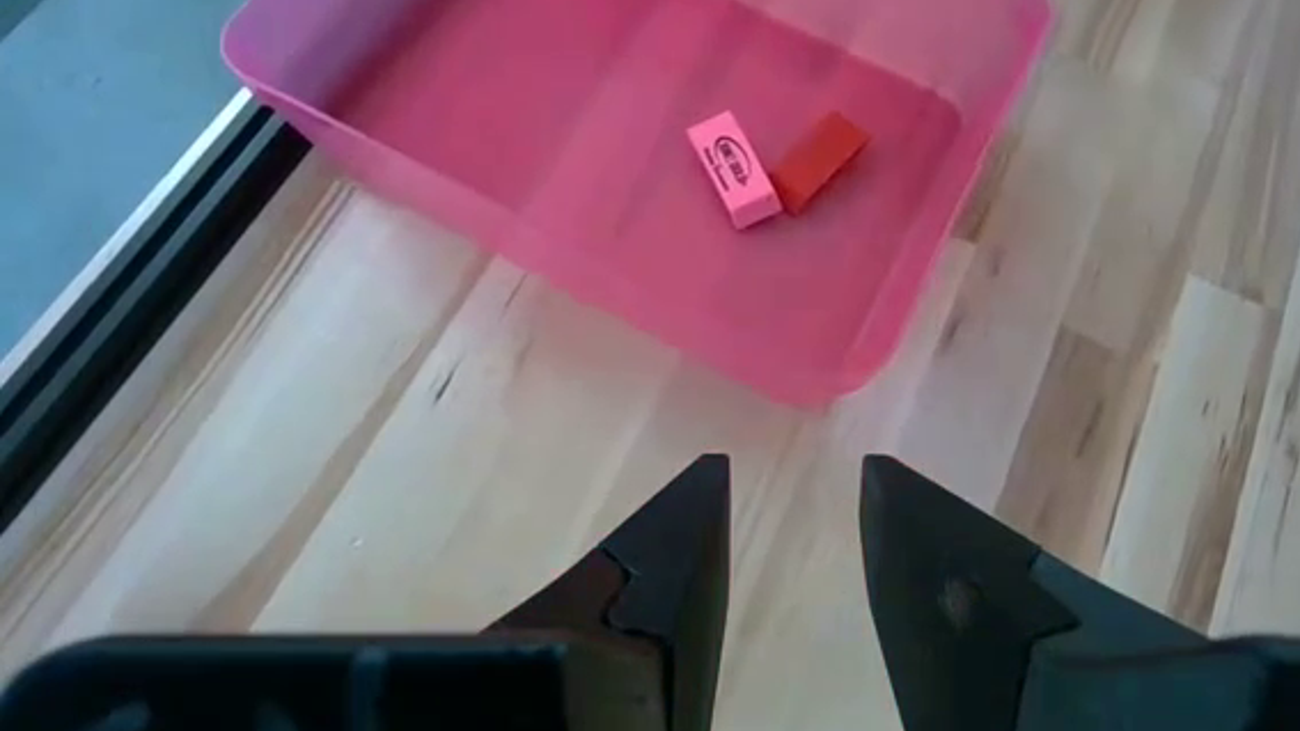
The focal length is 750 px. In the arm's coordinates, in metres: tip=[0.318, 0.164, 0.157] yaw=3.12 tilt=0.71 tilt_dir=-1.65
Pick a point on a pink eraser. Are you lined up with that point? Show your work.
Pink eraser: at (721, 143)
Where the gripper would land if it went straight down: (747, 584)
Gap right in the picture ≈ -0.011 m
Gap up in the picture ≈ 0.180 m
Picture right, in the arm's axes = (cos(yaw), sin(yaw)) = (cos(3.12), sin(3.12)) = (-1.000, 0.022)
Picture up, in the arm's axes = (-sin(yaw), cos(yaw)) = (-0.022, -1.000)
Move = gap right × picture right + gap up × picture up = -0.011 × (-1.000, 0.022) + 0.180 × (-0.022, -1.000) = (0.007, -0.180) m
New position = tip + move = (0.318, 0.164) + (0.007, -0.180) = (0.325, -0.016) m
Length of the move = √(0.007² + (-0.180)²) = 0.180 m
Lined up (within 0.02 m)? 0.180 ≥ 0.02, so no
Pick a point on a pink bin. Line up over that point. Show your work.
Pink bin: at (496, 74)
Where the gripper would land if it went straight down: (747, 584)
Gap right in the picture ≈ -0.112 m
Gap up in the picture ≈ 0.219 m
Picture right, in the arm's axes = (cos(yaw), sin(yaw)) = (cos(3.12), sin(3.12)) = (-1.000, 0.022)
Picture up, in the arm's axes = (-sin(yaw), cos(yaw)) = (-0.022, -1.000)
Move = gap right × picture right + gap up × picture up = -0.112 × (-1.000, 0.022) + 0.219 × (-0.022, -1.000) = (0.107, -0.221) m
New position = tip + move = (0.318, 0.164) + (0.107, -0.221) = (0.425, -0.057) m
Length of the move = √(0.107² + (-0.221)²) = 0.246 m
Already lined up (within 0.02 m)? 0.246 ≥ 0.02, so no
